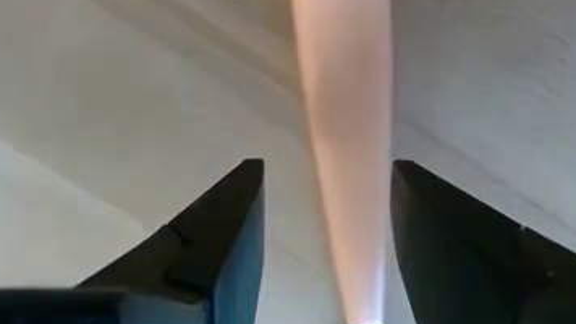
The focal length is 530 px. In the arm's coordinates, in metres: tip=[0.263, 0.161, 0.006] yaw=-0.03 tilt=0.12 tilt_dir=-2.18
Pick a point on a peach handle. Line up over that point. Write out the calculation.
Peach handle: pixel (340, 91)
Spot straight below the gripper: (336, 164)
Offset right in the image ≈ 0.000 m
Offset up in the image ≈ 0.019 m
Image right, in the arm's axes = (cos(yaw), sin(yaw)) = (cos(-0.03), sin(-0.03)) = (1.000, -0.030)
Image up, in the arm's axes = (-sin(yaw), cos(yaw)) = (0.030, 1.000)
Move = offset right × image right + offset up × image up = 0.000 × (1.000, -0.030) + 0.019 × (0.030, 1.000) = (0.001, 0.019) m
New position = tip + move = (0.263, 0.161) + (0.001, 0.019) = (0.264, 0.180) m
Distance to move = √(0.001² + 0.019²) = 0.019 m
Lined up already (within 0.02 m)? 0.019 < 0.02, so yes
